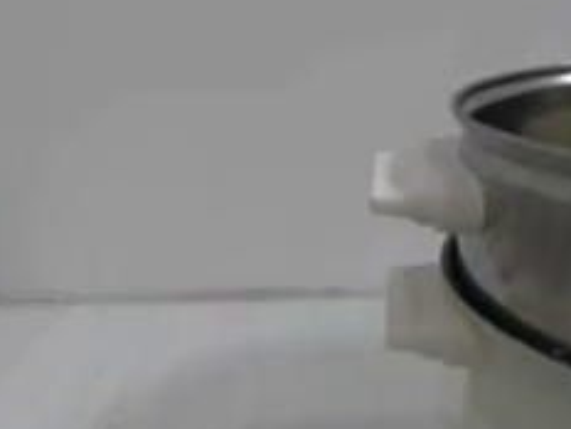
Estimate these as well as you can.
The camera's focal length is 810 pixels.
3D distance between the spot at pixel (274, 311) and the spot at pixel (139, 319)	115 mm.
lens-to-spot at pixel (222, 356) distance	609 mm.
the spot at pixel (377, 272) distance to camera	707 mm.
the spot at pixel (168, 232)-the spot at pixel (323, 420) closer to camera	The spot at pixel (323, 420).
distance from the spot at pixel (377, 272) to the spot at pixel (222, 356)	171 mm.
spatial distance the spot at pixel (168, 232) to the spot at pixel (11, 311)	156 mm.
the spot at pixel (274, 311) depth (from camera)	680 mm.
